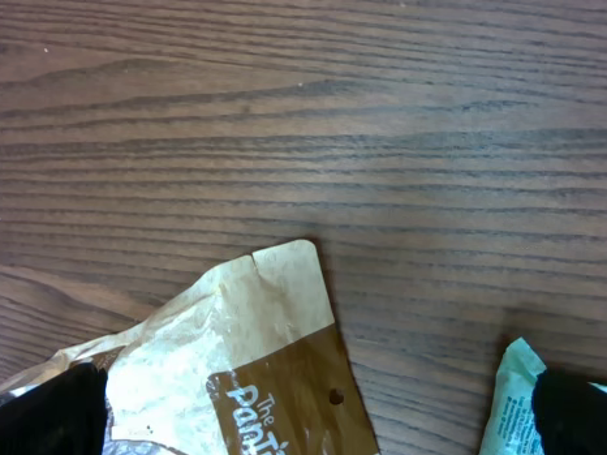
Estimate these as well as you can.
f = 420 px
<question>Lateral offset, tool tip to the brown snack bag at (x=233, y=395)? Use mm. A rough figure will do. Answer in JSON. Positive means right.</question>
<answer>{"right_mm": -42}</answer>
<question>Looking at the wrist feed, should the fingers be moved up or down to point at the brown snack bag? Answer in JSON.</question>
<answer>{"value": "down"}</answer>
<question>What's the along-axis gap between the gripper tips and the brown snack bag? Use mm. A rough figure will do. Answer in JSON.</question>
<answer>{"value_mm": 63}</answer>
